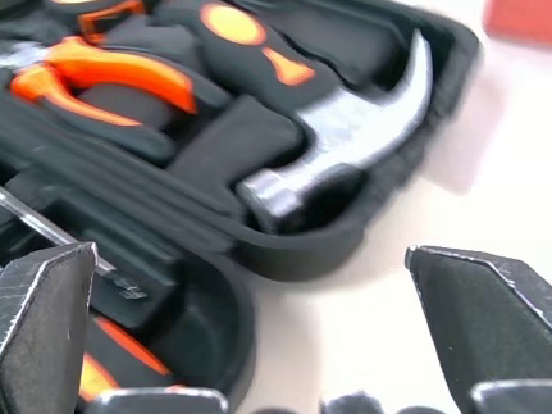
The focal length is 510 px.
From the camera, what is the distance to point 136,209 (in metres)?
0.165

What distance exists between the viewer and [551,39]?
248 mm

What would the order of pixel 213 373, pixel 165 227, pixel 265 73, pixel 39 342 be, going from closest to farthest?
pixel 39 342 → pixel 213 373 → pixel 165 227 → pixel 265 73

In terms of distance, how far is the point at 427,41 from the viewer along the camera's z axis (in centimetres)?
21.3

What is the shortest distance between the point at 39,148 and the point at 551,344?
182 mm

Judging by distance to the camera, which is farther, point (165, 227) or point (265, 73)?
point (265, 73)

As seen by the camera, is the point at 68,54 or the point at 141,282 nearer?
the point at 141,282

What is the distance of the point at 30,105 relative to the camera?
8.12 inches

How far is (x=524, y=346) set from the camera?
0.070 meters

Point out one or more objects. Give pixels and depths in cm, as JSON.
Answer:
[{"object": "hammer", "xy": [354, 132], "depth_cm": 18.8}]

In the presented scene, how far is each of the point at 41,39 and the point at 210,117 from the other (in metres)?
0.117

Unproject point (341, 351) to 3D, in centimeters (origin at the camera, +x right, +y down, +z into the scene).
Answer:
(2.0, 4.5, 15.9)

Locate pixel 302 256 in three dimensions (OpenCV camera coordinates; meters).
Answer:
(0.008, 0.015, 0.155)

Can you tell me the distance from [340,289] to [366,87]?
86mm

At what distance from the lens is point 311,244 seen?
6.05 inches

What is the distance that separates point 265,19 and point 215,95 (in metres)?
0.054

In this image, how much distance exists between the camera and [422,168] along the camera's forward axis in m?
0.209

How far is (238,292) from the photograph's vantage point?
5.64 inches
